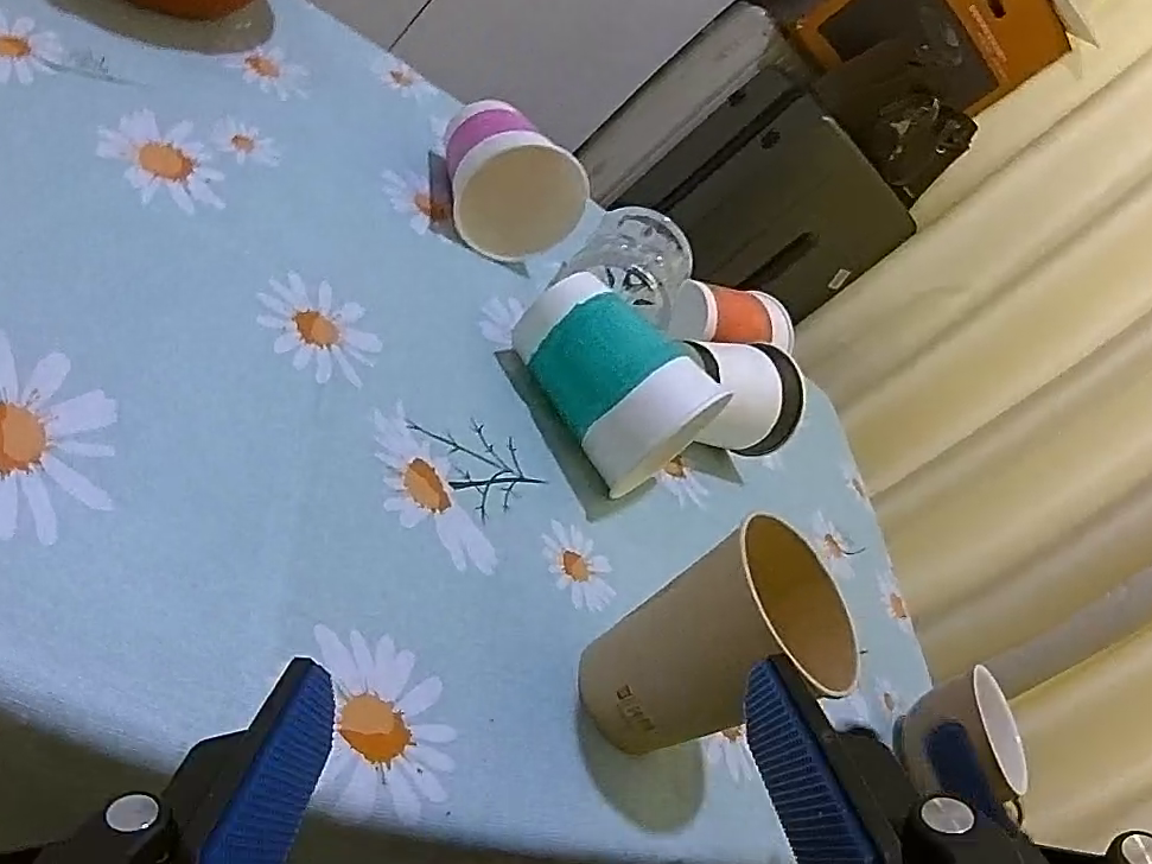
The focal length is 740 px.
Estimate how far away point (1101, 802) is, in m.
0.721
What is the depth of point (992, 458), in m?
1.019
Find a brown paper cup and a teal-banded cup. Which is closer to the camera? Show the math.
Brown paper cup: pixel (662, 677), depth ≈ 24.1 cm
Teal-banded cup: pixel (623, 388), depth ≈ 31.8 cm
Depths: 24.1 < 31.8
Closer: brown paper cup
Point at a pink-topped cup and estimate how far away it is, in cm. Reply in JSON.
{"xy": [517, 190], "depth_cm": 37.2}
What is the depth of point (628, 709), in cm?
25.3
